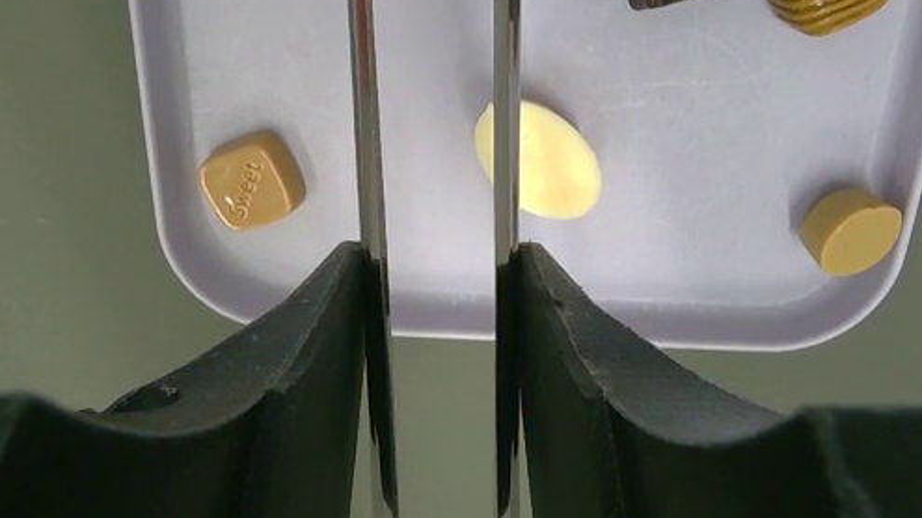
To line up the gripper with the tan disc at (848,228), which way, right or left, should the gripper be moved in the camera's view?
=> right
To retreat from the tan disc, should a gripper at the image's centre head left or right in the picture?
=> left
